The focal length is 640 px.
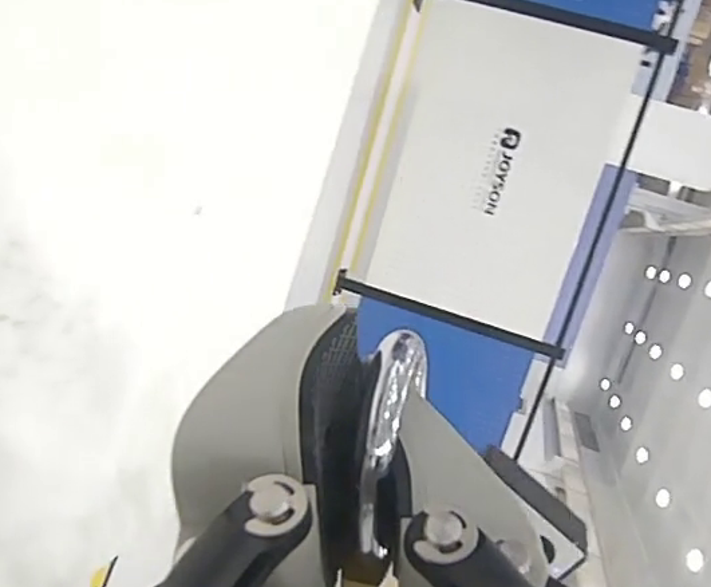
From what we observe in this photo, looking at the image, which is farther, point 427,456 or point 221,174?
point 221,174

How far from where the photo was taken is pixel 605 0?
2.845 meters

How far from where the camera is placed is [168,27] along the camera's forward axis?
342 mm

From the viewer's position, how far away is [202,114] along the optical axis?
1.308ft

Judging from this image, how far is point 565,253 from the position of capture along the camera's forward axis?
2.955 m

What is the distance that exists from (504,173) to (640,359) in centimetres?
448.7

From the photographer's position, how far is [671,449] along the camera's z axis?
20.582ft

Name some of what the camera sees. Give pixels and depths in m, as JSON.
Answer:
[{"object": "silver shackle", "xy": [392, 412], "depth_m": 0.110}]

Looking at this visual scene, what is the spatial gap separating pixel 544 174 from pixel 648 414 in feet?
15.350

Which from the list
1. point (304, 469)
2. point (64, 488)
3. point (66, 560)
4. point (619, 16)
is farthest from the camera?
point (619, 16)

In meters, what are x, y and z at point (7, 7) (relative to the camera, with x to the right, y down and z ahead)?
(-0.127, -0.104, 0.245)

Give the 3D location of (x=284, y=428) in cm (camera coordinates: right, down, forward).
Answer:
(-1.1, 2.1, 9.9)

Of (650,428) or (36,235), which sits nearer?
(36,235)

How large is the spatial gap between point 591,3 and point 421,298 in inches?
58.64

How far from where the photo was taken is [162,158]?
37.3 cm

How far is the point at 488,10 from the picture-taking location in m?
2.988

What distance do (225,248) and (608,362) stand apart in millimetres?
6972

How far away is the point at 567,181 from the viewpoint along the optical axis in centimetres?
292.8
